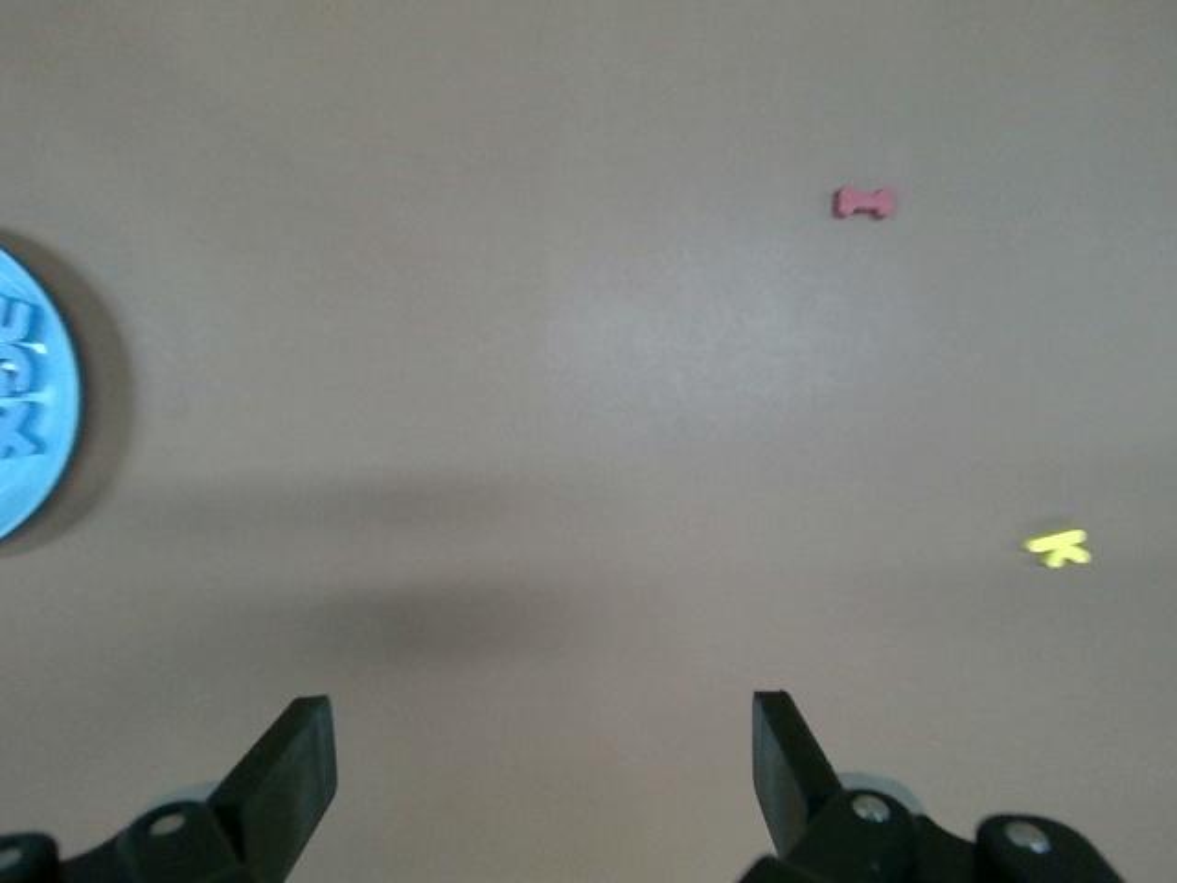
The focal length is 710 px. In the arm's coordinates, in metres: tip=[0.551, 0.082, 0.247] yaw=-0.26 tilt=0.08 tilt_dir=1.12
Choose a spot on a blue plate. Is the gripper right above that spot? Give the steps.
Blue plate: pixel (39, 363)
Going straight down, the gripper lands at: (564, 527)
Gap right in the picture ≈ -0.290 m
Gap up in the picture ≈ 0.100 m
Picture right, in the arm's axes = (cos(yaw), sin(yaw)) = (cos(-0.26), sin(-0.26)) = (0.966, -0.257)
Picture up, in the arm's axes = (-sin(yaw), cos(yaw)) = (0.257, 0.966)
Move = gap right * picture right + gap up * picture up = -0.290 * (0.966, -0.257) + 0.100 * (0.257, 0.966) = (-0.254, 0.171) m
Target = tip + move = (0.551, 0.082) + (-0.254, 0.171) = (0.297, 0.253) m
Distance to move = sqrt((-0.254)^2 + 0.171^2) = 0.306 m
Lined up (within 0.02 m)? 0.306 >= 0.02, so no
